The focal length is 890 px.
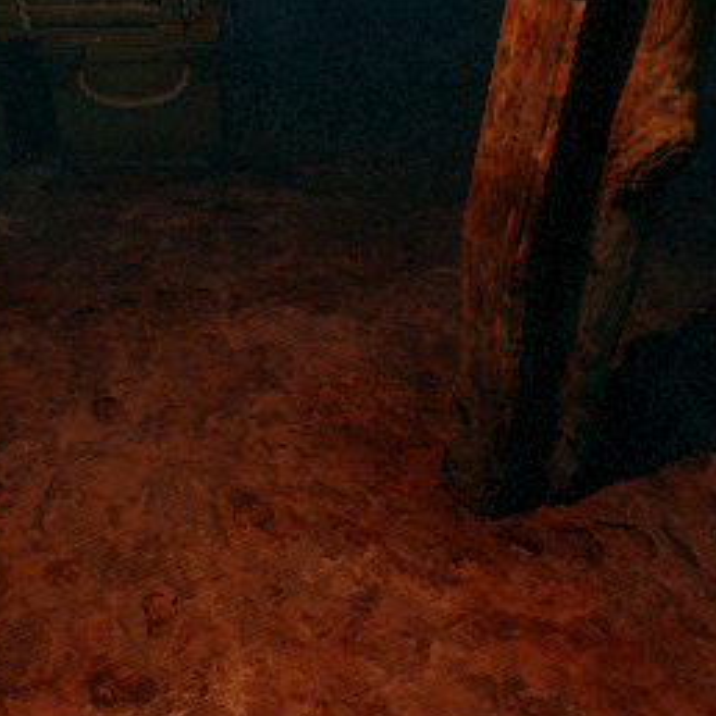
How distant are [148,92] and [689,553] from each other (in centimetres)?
368

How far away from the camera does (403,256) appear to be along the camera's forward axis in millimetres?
4568

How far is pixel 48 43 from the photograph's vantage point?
475cm

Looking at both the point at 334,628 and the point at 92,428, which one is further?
the point at 92,428

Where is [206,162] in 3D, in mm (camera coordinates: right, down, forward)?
(-928, -1153, 5251)

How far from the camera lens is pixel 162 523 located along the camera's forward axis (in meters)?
2.99

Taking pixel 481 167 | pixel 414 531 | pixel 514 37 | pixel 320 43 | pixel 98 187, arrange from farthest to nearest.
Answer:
1. pixel 320 43
2. pixel 98 187
3. pixel 414 531
4. pixel 481 167
5. pixel 514 37

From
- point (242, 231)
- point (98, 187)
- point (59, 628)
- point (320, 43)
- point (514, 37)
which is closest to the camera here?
point (514, 37)

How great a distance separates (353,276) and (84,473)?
5.86 feet

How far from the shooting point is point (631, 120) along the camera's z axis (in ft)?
7.78

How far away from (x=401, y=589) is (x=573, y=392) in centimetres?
83

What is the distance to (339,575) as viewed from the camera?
2.85 m

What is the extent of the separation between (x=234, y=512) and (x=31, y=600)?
0.74 meters

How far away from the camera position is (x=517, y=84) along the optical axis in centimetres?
231

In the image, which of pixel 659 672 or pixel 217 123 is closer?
pixel 659 672

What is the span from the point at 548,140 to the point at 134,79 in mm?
3324

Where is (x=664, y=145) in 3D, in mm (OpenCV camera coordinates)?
(735, -519, 2363)

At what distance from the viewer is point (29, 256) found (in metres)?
4.46

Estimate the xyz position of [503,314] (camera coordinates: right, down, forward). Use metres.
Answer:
(0.40, -0.12, 2.65)

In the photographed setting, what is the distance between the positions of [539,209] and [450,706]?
1378mm

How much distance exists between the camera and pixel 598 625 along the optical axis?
111 inches

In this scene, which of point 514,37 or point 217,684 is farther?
point 217,684

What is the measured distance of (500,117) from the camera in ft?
7.84
